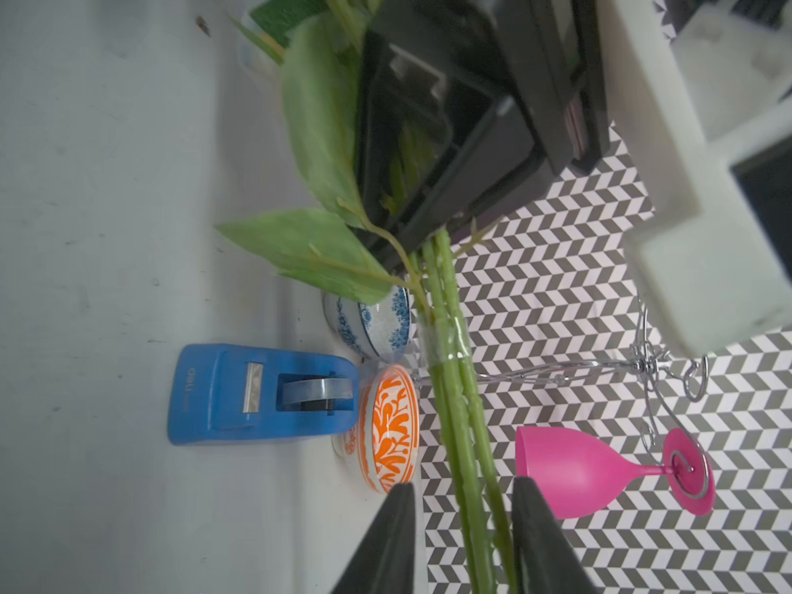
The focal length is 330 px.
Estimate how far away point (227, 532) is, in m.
0.210
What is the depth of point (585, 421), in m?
0.516
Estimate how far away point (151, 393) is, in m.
0.175
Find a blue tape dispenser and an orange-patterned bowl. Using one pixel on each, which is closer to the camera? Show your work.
Blue tape dispenser: pixel (245, 392), depth ≈ 19.5 cm
Orange-patterned bowl: pixel (376, 446), depth ≈ 32.7 cm
Comparison: 19.5 < 32.7
Closer: blue tape dispenser
